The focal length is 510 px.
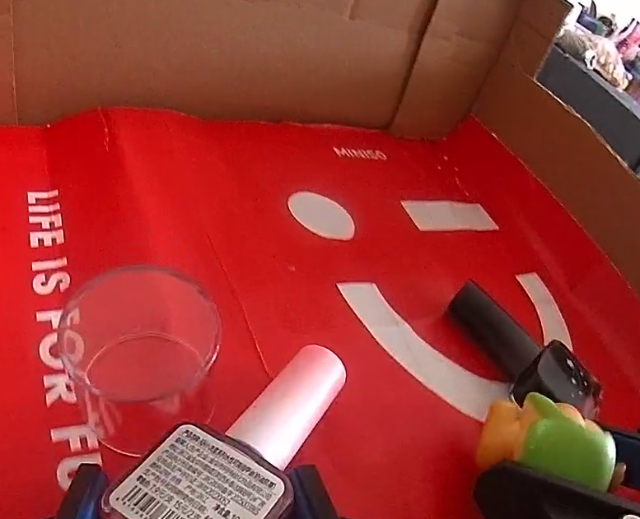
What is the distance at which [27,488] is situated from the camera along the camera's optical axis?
101 millimetres

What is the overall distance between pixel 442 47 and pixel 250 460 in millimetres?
265

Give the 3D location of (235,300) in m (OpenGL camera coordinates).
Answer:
(-0.028, -0.014, -0.170)

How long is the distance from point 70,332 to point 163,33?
6.37 inches

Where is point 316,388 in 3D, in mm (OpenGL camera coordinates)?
(0, -34, -131)

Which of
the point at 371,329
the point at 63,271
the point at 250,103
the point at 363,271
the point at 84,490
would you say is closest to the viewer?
the point at 84,490

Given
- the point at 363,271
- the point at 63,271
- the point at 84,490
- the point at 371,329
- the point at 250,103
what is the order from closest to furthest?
the point at 84,490 < the point at 63,271 < the point at 371,329 < the point at 363,271 < the point at 250,103

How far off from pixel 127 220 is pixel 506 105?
0.826 ft

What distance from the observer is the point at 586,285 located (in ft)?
0.852

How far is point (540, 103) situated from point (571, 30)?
119.1 centimetres

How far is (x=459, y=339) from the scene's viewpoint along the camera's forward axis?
0.202 m

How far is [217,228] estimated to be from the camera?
0.195 m

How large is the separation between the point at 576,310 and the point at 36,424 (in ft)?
0.855

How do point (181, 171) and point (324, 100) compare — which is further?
point (324, 100)

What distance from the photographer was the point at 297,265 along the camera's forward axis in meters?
0.196

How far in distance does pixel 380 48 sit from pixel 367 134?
56 millimetres

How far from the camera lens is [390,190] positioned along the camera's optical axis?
0.890 ft

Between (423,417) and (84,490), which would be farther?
(423,417)

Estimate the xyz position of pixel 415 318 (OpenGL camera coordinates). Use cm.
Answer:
(3.8, -2.2, -20.0)

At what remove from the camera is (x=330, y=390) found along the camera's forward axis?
13.6 cm

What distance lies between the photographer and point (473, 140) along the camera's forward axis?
33.1 cm

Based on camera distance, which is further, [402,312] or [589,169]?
[589,169]

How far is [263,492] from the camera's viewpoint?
98mm
